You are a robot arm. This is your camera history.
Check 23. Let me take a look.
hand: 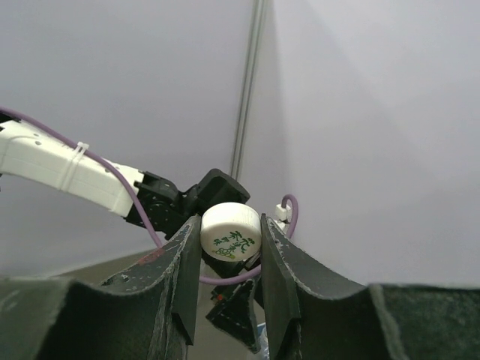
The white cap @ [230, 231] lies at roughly 5 in from the camera.
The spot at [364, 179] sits 29 in from the camera.
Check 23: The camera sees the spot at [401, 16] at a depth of 25 in.
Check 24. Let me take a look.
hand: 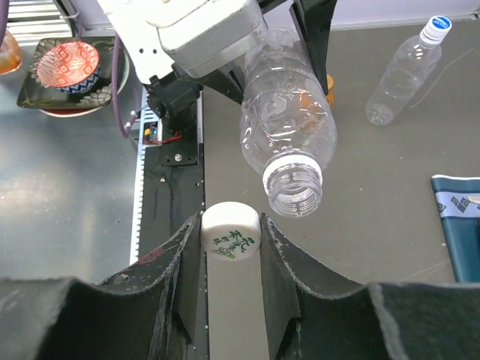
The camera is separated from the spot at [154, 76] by 17 in.
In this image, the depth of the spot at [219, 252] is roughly 5 in.
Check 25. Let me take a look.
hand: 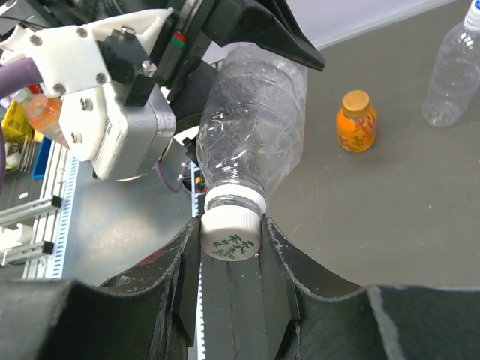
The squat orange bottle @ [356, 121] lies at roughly 18 in from the camera.
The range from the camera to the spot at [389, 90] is 22 in.
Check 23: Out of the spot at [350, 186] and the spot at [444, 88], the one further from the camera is the spot at [350, 186].
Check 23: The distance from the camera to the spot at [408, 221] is 27 in.
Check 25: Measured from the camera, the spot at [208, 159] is 6 in away.
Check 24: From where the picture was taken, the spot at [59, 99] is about 22 in away.
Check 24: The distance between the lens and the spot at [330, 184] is 21 in.
